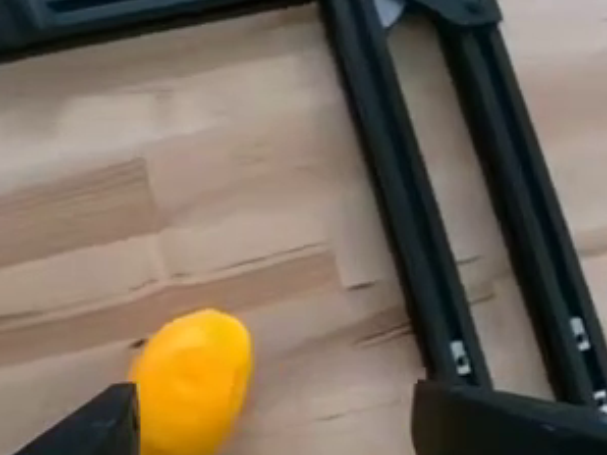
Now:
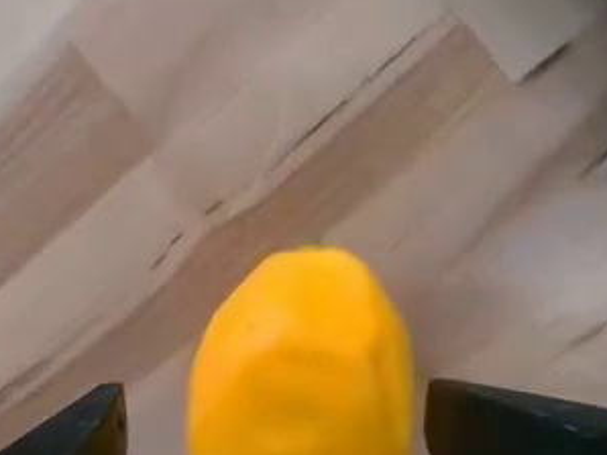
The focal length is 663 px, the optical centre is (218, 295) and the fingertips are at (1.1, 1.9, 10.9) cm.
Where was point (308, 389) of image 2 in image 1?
[205, 373]
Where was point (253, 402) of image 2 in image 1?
[178, 368]
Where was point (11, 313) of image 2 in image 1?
[32, 276]
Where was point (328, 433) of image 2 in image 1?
[207, 396]
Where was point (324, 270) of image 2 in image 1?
[233, 325]
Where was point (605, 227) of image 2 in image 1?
[354, 371]
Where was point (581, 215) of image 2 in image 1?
[346, 360]
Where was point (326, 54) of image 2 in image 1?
[267, 230]
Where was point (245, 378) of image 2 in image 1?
[177, 356]
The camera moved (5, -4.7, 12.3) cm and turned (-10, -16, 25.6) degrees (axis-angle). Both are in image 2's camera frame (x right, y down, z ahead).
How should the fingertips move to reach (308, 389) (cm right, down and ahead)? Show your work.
Same point in image 1: (205, 373)
Lens distortion: small
Without the rotation = (205, 373) rotated by (10, 16, -25.6) degrees = (399, 217)
Disparity in y = 217 - 389 = -172 px
Pixels from centre = 217 - 295 = -78 px
Depth = (focal length * move down - pixels from centre * move ahead) / disparity = (663 * (-4.7) - (-78) * 12.3) / (-172) = (-3116.1 - (-959.4)) / (-172) = -2156.7 / (-172) = 12.5 cm
Right of the camera = (x - centre x) * depth / focal length = (308 - 218) * 12.5 / 663 = 1.7 cm
Down from the camera = (y - centre y) * depth / focal length = (389 - 295) * 12.5 / 663 = 1.8 cm
Offset = (right, down, depth) - fingertips = (1.7, 1.8, 12.5) - (1.1, 1.9, 10.9) = (0.6, -0.1, 1.6) cm
Is that point where the fingertips would close? no
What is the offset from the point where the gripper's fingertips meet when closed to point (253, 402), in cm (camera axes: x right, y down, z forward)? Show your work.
Same point in image 1: (178, 368)
Lens distortion: small
Without the rotation = (178, 368) rotated by (10, 16, -25.6) degrees = (370, 224)
Disparity in y = 224 - 402 = -178 px
Pixels from centre = 224 - 295 = -71 px
Depth = (focal length * move down - pixels from centre * move ahead) / disparity = (663 * (-4.7) - (-71) * 12.3) / (-178) = (-3116.1 - (-873.3)) / (-178) = -2242.8 / (-178) = 12.6 cm
Right of the camera = (x - centre x) * depth / focal length = (253 - 218) * 12.6 / 663 = 0.7 cm
Down from the camera = (y - centre y) * depth / focal length = (402 - 295) * 12.6 / 663 = 2.0 cm
Offset = (right, down, depth) - fingertips = (0.7, 2.0, 12.6) - (1.1, 1.9, 10.9) = (-0.4, 0.1, 1.7) cm
Is that point where the fingertips would close? no
